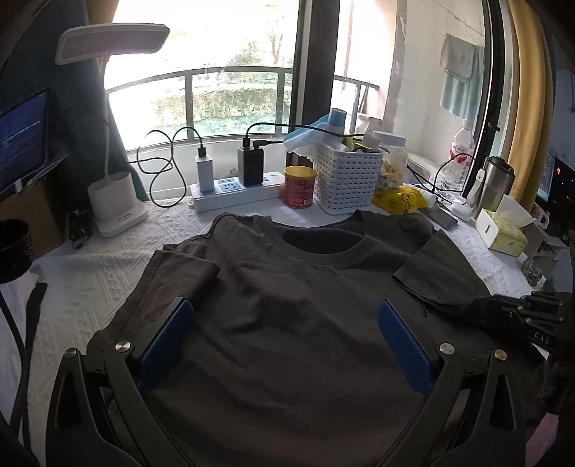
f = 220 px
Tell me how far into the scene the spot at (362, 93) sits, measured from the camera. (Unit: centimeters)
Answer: 178.0 centimeters
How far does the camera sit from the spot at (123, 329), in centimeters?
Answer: 16.4 centimeters
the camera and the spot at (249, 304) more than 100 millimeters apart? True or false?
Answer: true
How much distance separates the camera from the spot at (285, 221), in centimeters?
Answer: 35.1 centimeters
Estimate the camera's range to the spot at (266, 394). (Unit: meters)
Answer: 0.146 meters
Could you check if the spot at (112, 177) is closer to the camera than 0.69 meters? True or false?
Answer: true
